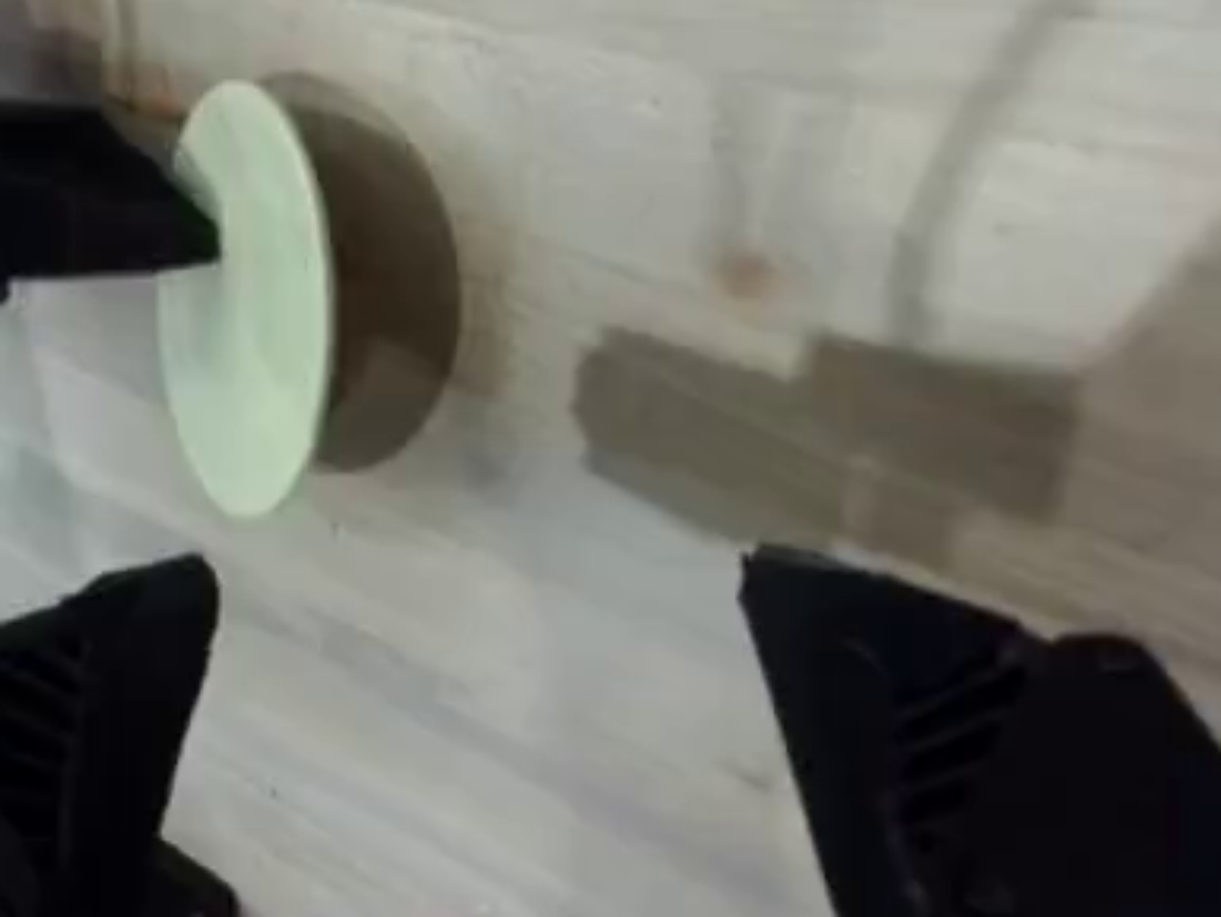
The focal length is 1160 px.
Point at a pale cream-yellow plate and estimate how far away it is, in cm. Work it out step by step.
Location: (248, 309)
Opposite edges: (245, 84), (245, 515)
Span in the image = 515 - 84 = 431 px
Physical span ≈ 11.4 cm
Distance = focal length · physical span / span in the image = 1160 · 11.4 / 431 = 30.7 cm
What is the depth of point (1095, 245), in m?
0.217
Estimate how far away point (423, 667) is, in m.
0.357
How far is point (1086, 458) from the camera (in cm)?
23.0
